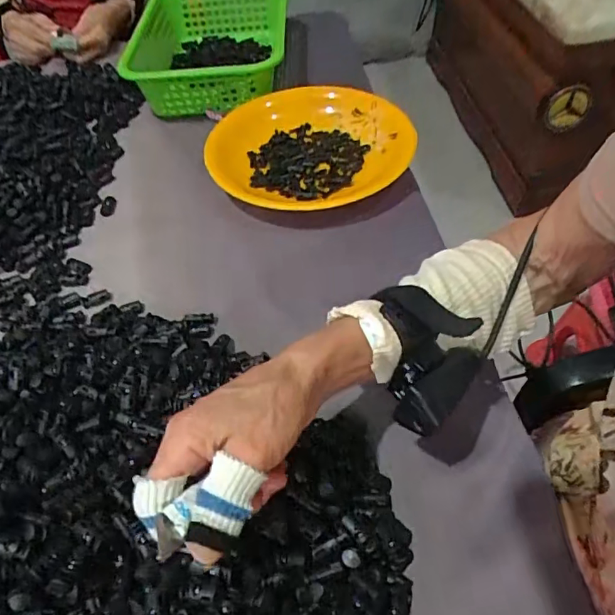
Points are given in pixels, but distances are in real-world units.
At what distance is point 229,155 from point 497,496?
45.5cm

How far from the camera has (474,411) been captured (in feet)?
1.306

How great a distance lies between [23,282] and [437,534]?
46.8 cm

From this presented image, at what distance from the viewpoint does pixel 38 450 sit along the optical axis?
0.366 m

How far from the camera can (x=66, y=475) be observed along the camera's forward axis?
361mm

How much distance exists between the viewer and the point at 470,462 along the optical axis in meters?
0.379

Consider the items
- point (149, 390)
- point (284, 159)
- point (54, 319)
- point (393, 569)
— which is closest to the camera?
point (393, 569)

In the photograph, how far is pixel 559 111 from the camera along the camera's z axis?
3.445ft

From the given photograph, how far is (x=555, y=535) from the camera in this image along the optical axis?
0.347m

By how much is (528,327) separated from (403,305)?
11.9 cm

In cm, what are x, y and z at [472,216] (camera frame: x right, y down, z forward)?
(46.0, -25.5, 140.1)

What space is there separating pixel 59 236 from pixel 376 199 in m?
0.358

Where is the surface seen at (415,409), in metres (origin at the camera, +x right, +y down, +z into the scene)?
(0.067, 0.064, 0.314)

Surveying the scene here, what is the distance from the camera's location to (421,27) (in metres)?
1.726

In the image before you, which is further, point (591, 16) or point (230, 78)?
point (591, 16)

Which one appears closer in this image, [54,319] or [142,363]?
[142,363]

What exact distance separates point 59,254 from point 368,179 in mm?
357

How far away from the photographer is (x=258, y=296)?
559 mm

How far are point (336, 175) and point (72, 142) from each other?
0.356 m

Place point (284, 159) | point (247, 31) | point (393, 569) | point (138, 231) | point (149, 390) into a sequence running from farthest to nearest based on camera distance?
point (247, 31) → point (284, 159) → point (138, 231) → point (149, 390) → point (393, 569)

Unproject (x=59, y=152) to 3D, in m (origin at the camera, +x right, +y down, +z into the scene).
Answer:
(-0.318, -0.198, 0.643)

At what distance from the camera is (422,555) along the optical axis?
13.52 inches
